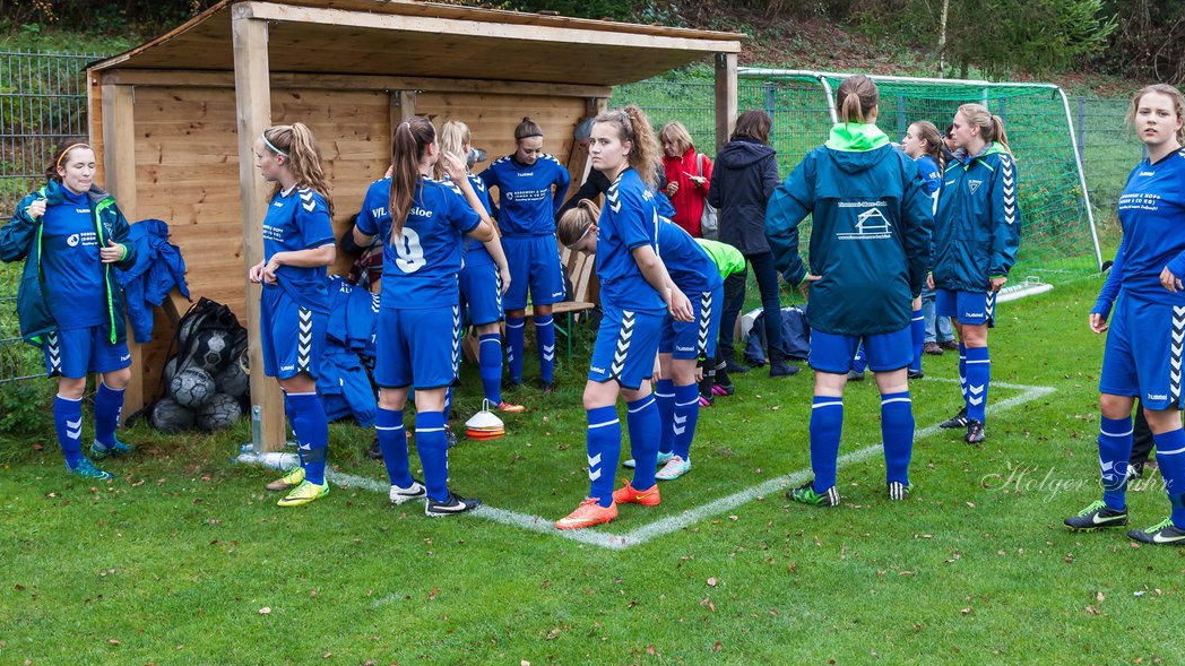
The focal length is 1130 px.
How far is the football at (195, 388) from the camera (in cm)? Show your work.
Edge pixels: (169, 388), (215, 388)
Actual size ≈ 29.6 cm
Apparent size = 215 - 169 = 46 px
Depth = focal length * actual size / apparent size = 1130 * 29.6 / 46 = 727.1 cm
